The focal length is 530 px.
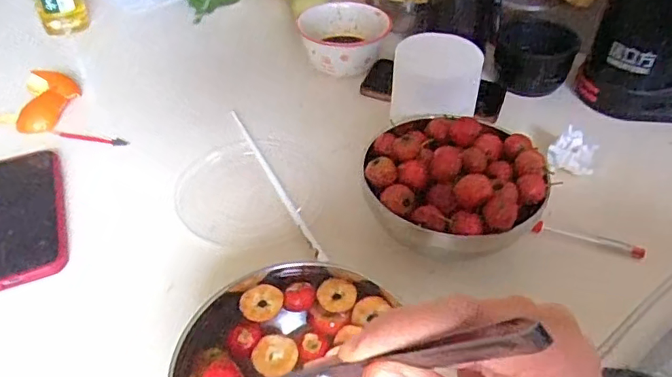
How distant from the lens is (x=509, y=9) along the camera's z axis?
625 millimetres

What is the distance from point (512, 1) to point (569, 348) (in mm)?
541

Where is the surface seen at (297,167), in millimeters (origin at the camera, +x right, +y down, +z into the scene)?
(-38, -21, 535)

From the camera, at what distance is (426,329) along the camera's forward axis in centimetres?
18.1

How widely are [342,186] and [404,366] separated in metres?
0.356

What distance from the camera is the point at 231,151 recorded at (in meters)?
0.543

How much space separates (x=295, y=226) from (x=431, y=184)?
12.4 cm

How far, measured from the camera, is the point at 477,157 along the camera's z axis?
1.428ft

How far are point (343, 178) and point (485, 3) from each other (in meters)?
0.266

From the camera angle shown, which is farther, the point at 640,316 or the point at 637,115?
the point at 637,115

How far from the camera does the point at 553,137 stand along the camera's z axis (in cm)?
57.0

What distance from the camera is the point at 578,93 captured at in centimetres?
60.0

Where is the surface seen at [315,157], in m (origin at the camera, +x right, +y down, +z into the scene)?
(-0.021, -0.032, 0.554)

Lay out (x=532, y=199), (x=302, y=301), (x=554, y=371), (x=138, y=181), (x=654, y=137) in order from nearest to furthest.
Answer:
1. (x=554, y=371)
2. (x=302, y=301)
3. (x=532, y=199)
4. (x=138, y=181)
5. (x=654, y=137)

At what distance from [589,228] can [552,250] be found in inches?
1.92

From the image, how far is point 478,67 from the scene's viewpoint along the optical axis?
503 millimetres

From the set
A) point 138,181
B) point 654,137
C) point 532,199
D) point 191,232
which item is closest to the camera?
point 532,199

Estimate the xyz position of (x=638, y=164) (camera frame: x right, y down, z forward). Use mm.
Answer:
(311, -24, 542)

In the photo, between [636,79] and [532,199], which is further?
[636,79]

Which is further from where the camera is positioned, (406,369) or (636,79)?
(636,79)

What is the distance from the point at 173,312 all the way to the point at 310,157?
0.689 feet

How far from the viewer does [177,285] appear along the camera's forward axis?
1.418ft

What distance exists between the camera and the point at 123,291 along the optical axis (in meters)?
0.426
